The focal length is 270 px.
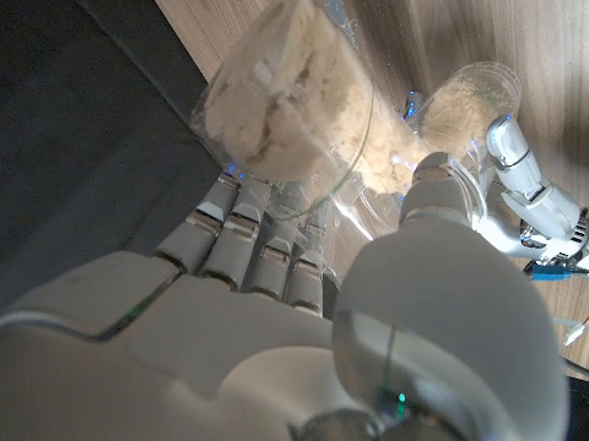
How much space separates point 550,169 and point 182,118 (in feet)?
1.726

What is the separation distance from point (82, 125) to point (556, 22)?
0.531 meters

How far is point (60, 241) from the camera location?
352 mm

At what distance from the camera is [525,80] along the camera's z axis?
27.7 centimetres

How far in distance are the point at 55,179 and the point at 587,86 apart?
59.0cm

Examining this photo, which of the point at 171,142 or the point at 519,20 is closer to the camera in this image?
the point at 519,20

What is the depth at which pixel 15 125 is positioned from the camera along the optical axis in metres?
0.329

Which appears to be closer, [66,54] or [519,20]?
[519,20]

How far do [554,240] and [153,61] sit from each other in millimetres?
535

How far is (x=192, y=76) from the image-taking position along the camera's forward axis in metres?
0.488

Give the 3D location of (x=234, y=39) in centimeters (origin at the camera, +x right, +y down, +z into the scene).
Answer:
(-8.8, -24.8, 41.4)

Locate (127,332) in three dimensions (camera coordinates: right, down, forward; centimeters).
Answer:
(-3.3, 2.1, 5.4)

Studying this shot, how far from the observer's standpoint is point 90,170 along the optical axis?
0.377 metres

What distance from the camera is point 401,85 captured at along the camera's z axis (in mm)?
339

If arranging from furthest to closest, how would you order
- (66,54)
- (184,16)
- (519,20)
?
(184,16) > (66,54) > (519,20)

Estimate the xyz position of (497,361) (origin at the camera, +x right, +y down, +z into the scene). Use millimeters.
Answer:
(31, 20, 41)

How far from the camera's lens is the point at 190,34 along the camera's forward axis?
44.7 centimetres

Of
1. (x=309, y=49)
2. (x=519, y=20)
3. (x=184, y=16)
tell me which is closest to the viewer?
(x=309, y=49)

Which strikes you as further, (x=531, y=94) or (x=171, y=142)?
(x=171, y=142)

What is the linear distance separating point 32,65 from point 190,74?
21.0cm

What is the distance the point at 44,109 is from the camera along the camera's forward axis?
347 mm

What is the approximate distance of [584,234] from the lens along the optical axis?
181 millimetres

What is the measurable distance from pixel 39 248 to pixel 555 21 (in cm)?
58.2
